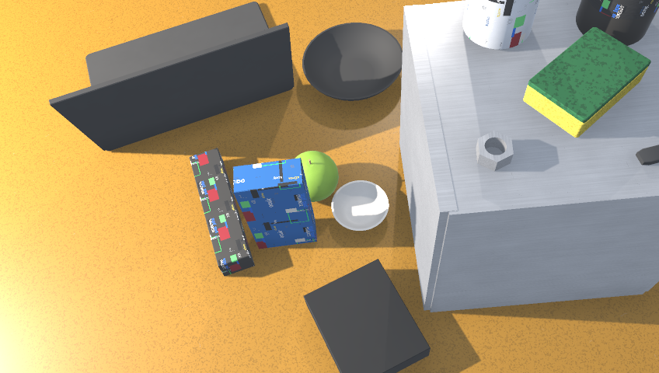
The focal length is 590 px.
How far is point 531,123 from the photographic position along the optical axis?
0.60m

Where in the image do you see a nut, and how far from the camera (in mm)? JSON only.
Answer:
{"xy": [495, 142], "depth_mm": 587}

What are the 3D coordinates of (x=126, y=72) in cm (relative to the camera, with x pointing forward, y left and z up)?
(106.5, 36.5, 20.5)

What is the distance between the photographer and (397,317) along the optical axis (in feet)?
2.53

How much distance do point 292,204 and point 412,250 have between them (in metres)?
0.20

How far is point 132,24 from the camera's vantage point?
3.750 feet

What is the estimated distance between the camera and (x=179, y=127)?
3.292 ft

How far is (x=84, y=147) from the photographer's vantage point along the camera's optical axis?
1003 mm

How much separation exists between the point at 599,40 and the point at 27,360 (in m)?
0.83

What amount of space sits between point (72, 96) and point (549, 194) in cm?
60.9

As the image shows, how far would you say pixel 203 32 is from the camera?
3.607 feet

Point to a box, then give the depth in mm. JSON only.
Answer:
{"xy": [275, 202], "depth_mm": 764}

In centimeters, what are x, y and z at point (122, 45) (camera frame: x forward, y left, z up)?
(110.0, 38.5, 26.2)

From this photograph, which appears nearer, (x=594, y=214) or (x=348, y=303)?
(x=594, y=214)

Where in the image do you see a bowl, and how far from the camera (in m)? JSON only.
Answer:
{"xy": [360, 205], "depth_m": 0.898}

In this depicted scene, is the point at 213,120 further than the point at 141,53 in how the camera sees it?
No

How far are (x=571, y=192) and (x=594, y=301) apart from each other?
308mm

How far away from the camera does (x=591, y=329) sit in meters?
0.78

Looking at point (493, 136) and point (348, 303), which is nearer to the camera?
point (493, 136)

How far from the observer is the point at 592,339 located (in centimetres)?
77.3
